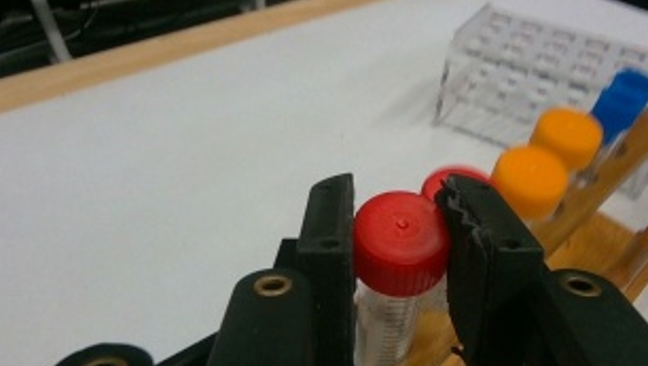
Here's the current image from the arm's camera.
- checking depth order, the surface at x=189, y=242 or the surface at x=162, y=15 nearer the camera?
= surface at x=189, y=242
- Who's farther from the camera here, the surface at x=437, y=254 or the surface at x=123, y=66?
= surface at x=123, y=66
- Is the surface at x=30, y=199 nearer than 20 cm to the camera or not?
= No
